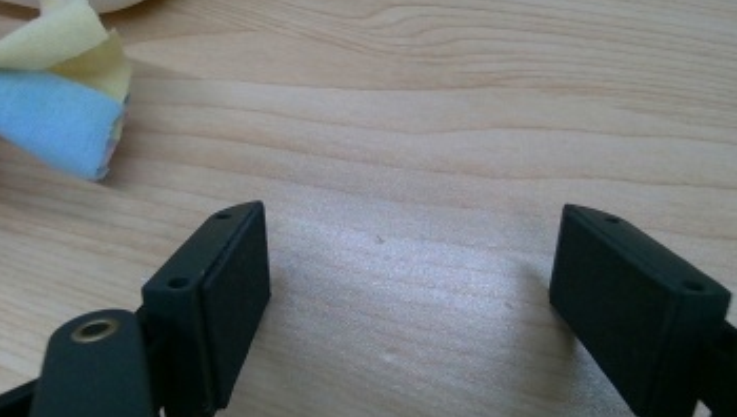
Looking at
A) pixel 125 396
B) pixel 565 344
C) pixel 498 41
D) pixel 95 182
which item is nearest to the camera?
pixel 125 396

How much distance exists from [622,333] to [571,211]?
0.078 ft

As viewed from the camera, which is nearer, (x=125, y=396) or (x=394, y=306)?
(x=125, y=396)

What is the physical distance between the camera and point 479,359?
0.097m

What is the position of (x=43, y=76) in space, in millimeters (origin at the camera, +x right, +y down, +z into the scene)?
(-72, -29, 102)

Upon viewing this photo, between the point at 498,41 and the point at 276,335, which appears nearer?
the point at 276,335

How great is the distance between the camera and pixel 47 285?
4.18 inches

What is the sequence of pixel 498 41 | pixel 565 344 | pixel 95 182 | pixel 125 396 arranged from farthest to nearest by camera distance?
pixel 498 41
pixel 95 182
pixel 565 344
pixel 125 396

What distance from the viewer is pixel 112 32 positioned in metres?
0.107

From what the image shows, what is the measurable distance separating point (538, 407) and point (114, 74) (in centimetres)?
12.4

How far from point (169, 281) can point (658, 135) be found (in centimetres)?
12.9

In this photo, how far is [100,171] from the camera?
106mm

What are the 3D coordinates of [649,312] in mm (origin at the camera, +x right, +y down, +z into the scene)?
(39, 14, 62)

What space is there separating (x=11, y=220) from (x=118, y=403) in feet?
0.303

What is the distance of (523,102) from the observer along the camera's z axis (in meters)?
0.133

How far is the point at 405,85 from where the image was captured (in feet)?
0.448

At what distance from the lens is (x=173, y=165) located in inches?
4.83

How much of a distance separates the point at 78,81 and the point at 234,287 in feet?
0.229

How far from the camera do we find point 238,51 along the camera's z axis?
0.144 meters

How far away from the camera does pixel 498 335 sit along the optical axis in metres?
0.099

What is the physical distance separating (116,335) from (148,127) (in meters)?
0.084

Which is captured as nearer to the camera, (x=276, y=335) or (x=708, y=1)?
(x=276, y=335)

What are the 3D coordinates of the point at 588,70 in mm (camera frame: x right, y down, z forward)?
(67, -42, 139)
